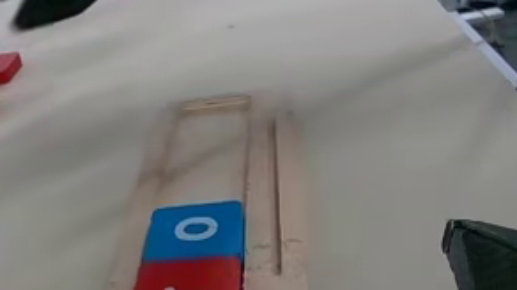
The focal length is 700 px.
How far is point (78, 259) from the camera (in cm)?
24.2
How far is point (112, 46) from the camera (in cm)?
43.5
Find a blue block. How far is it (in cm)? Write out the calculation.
Position in the image: (185, 232)
Edges: (148, 233), (244, 229)
Size in pixels = sqrt((244 - 148)^2 + (233 - 229)^2) = 96 px
True size: about 3.0 cm
Depth = focal length * true size / size in pixels = 700 * 3.0 / 96 = 21.9 cm
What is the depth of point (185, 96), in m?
0.338
